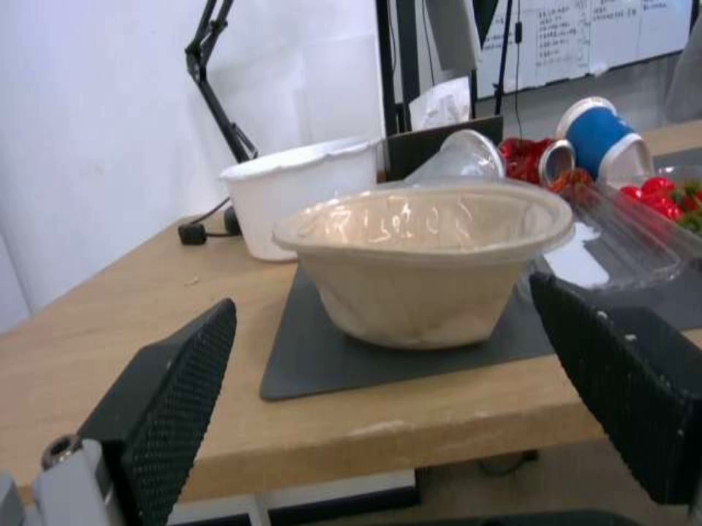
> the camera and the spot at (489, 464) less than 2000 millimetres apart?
Yep
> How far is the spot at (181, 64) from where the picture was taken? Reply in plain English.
About 740 millimetres from the camera.
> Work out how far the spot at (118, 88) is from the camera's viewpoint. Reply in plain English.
Its depth is about 747 millimetres.
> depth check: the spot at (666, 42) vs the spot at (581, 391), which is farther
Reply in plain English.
The spot at (666, 42) is deeper.
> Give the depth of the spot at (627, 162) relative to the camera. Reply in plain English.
Depth: 414 millimetres.
